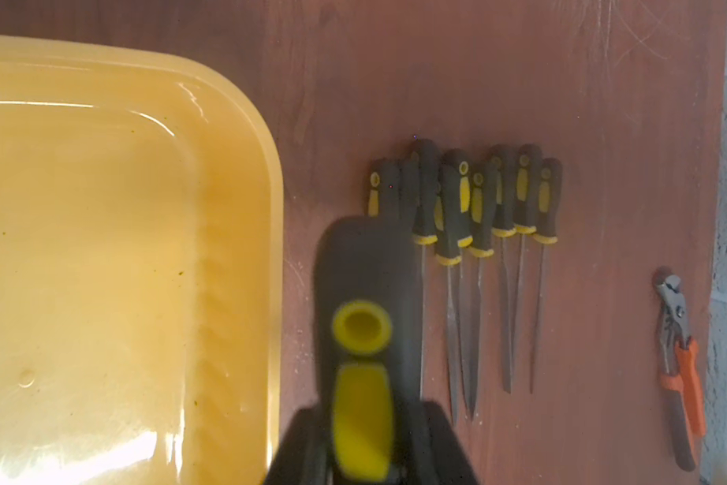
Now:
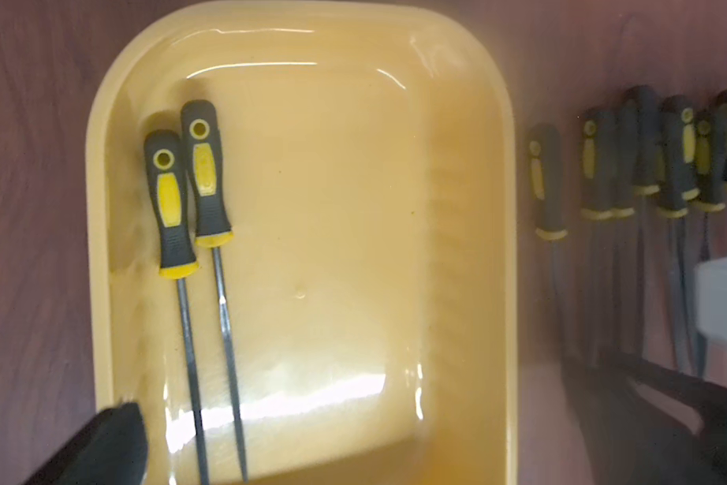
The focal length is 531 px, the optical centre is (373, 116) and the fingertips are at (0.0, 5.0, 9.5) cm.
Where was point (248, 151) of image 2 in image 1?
out of view
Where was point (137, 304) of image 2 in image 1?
out of view
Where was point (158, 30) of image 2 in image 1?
out of view
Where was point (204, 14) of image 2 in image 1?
out of view
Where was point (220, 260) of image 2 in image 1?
out of view
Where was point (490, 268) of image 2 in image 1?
[254, 339]
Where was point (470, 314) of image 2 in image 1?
[234, 389]
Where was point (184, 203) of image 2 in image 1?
out of view
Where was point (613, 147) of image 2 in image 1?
[396, 198]
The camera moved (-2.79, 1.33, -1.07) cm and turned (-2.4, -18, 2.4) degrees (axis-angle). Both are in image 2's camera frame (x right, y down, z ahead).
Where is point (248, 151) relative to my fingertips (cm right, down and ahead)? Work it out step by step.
Same point in image 1: out of view, so can't triangulate
Depth by eye ≈ 25.4 cm
Right of the camera = (x - centre x) · depth / focal length = (248 - 373) · 25.4 / 531 = -6.0 cm
Down from the camera = (y - centre y) · depth / focal length = (151 - 116) · 25.4 / 531 = 1.7 cm
Offset = (right, down, depth) - fingertips = (-6.0, 1.7, 25.4) - (0.0, 5.0, 9.5) = (-6.0, -3.3, 15.9) cm
Is that point where the fingertips would close? no
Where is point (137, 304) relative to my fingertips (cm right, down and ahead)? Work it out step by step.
Same point in image 1: out of view, so can't triangulate
Depth by eye ≈ 23.3 cm
Right of the camera ≈ -10.4 cm
Down from the camera ≈ 7.7 cm
Offset = (right, down, depth) - fingertips = (-10.4, 7.7, 23.3) - (0.0, 5.0, 9.5) = (-10.4, 2.7, 13.8) cm
Is that point where the fingertips would close? no
